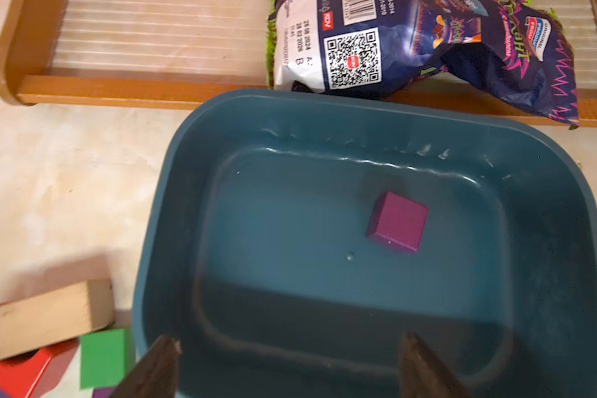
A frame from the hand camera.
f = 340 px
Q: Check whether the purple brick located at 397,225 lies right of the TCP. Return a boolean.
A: True
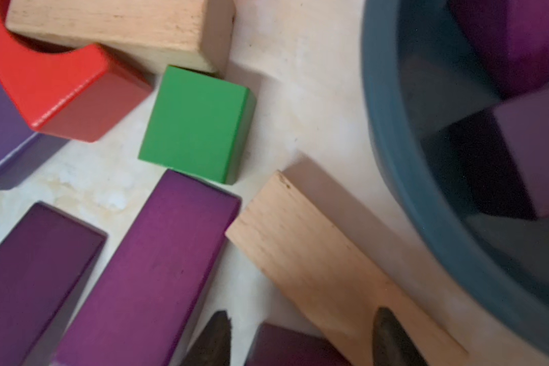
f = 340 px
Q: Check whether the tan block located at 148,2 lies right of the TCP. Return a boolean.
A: False
